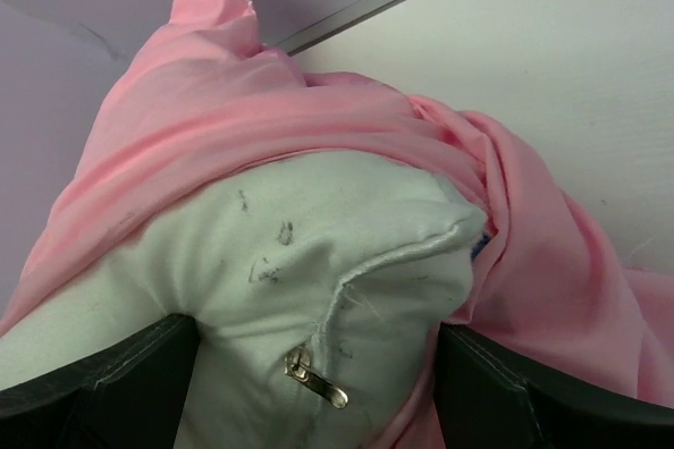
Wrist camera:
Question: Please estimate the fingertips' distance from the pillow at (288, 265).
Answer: 4.4 cm.

